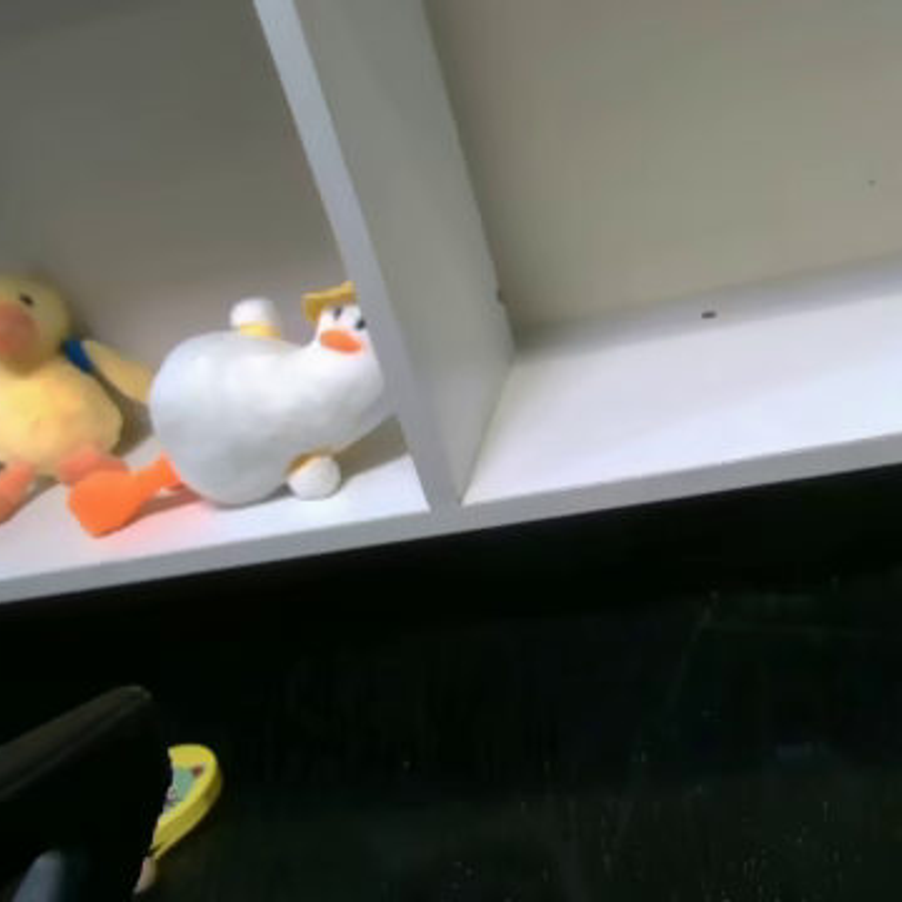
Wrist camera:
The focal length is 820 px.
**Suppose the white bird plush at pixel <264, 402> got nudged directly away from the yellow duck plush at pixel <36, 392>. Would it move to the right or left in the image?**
right

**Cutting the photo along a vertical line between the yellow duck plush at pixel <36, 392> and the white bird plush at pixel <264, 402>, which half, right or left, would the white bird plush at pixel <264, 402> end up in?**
right

